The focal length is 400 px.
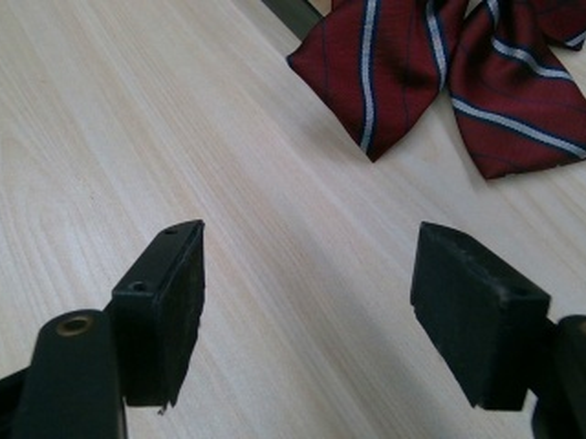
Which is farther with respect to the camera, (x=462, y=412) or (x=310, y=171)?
(x=310, y=171)

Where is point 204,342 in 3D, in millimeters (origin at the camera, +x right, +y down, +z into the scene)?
(-38, 52, 166)

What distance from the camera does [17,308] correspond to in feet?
0.571

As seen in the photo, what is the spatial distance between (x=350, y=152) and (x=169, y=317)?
13.6 cm

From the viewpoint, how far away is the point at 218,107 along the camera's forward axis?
0.662 ft

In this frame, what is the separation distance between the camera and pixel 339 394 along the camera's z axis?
0.158 meters

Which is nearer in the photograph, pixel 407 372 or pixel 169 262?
pixel 169 262

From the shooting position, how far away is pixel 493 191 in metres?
0.181

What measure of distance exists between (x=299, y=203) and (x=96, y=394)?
5.42 inches

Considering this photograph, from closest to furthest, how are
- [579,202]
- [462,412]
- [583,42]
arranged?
[462,412]
[579,202]
[583,42]

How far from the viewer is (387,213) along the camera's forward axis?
0.180 metres

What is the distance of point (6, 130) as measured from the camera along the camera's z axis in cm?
20.4

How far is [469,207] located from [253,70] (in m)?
0.126

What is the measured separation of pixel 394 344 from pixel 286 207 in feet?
0.244

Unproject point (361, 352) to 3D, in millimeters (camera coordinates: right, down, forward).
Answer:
(27, 54, 162)

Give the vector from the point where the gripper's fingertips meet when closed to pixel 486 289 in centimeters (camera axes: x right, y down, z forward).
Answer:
(3.3, 0.4, -3.8)

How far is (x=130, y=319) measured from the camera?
0.068m

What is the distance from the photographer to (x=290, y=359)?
163 mm

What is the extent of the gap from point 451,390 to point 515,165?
0.320 ft

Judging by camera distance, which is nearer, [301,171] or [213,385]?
[213,385]

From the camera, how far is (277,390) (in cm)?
15.9

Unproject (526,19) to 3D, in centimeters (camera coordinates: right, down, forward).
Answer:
(10.4, -8.9, 18.3)

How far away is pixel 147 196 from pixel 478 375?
158mm

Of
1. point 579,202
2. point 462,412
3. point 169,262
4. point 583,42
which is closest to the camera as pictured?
point 169,262

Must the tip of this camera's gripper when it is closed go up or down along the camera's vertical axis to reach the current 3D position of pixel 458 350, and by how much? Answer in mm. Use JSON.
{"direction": "down", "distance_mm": 19}

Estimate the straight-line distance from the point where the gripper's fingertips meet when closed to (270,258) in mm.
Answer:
65

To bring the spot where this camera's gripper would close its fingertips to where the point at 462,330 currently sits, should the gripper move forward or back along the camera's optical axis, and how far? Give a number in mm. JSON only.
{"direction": "back", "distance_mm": 29}
